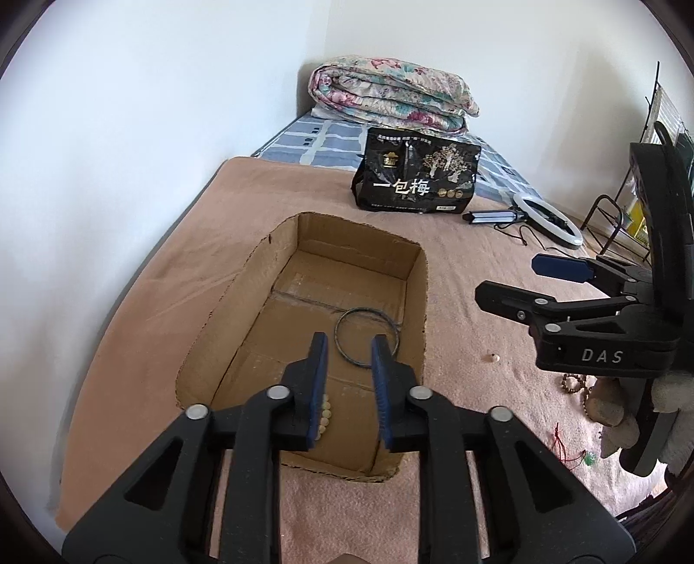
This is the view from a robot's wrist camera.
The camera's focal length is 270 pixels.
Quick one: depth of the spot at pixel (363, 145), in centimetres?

It's 77.9 centimetres away.

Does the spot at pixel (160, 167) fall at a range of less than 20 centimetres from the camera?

no

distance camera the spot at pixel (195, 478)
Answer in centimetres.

Estimated at 4.1 centimetres.

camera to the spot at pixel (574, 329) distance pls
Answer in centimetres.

Roughly 7.7 centimetres.

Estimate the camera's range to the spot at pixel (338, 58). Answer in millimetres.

About 823 millimetres.

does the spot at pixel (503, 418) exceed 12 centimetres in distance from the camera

no

